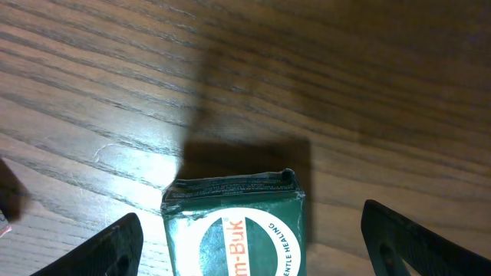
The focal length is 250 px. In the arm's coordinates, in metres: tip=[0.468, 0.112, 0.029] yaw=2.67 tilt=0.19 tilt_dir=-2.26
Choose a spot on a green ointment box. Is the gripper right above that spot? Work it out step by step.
Green ointment box: pixel (232, 215)
Spot straight below the gripper: (242, 215)
Gap right in the image ≈ -0.004 m
Gap up in the image ≈ 0.000 m
Image right, in the arm's axes = (cos(yaw), sin(yaw)) = (cos(2.67), sin(2.67)) = (-0.891, 0.454)
Image up, in the arm's axes = (-sin(yaw), cos(yaw)) = (-0.454, -0.891)
Move = gap right · image right + gap up · image up = -0.004 · (-0.891, 0.454) + 0.000 · (-0.454, -0.891) = (0.004, -0.002) m
New position = tip + move = (0.468, 0.112) + (0.004, -0.002) = (0.472, 0.110) m
Length of the move = √(0.004² + (-0.002)²) = 0.004 m
Lined up (within 0.02 m)? 0.004 < 0.02, so yes
